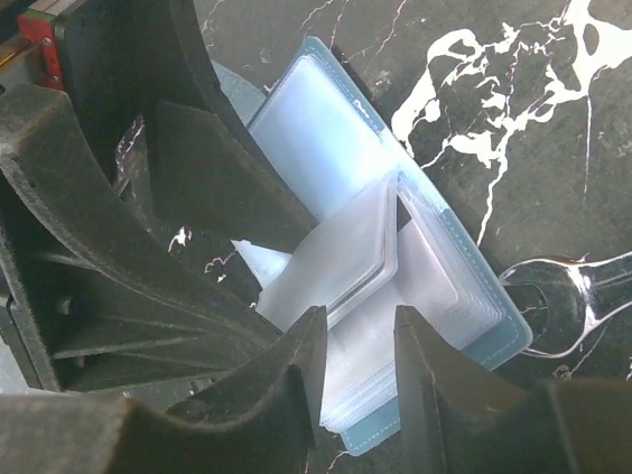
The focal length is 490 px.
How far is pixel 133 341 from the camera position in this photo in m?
0.152

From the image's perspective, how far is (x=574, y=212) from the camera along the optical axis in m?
0.154

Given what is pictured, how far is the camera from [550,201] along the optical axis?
159 millimetres

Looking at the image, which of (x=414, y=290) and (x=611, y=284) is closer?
(x=611, y=284)

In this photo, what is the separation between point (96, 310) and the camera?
15.2cm

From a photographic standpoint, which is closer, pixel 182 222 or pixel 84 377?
pixel 84 377

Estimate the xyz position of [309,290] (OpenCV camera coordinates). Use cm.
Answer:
(-0.2, 2.0, 18.5)

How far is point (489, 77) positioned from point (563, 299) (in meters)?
0.083

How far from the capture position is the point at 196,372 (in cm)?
16.9

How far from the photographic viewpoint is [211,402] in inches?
3.05

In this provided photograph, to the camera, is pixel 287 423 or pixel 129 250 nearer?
pixel 287 423

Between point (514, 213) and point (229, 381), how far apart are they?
122 millimetres

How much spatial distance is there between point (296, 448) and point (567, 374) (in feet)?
0.373

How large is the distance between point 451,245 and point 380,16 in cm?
10.2

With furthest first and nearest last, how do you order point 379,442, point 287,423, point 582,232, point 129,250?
point 379,442 → point 582,232 → point 129,250 → point 287,423

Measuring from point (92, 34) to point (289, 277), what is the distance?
11.2cm

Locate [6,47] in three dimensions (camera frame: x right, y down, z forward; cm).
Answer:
(-7.3, -4.5, 12.4)

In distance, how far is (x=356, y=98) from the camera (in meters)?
0.208

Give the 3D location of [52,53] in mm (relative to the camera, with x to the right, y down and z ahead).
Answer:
(-66, -46, 130)

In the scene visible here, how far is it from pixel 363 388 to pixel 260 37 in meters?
0.179

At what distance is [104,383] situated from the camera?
163 mm

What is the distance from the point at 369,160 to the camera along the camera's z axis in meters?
0.200

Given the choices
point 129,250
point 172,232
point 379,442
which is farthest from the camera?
point 172,232
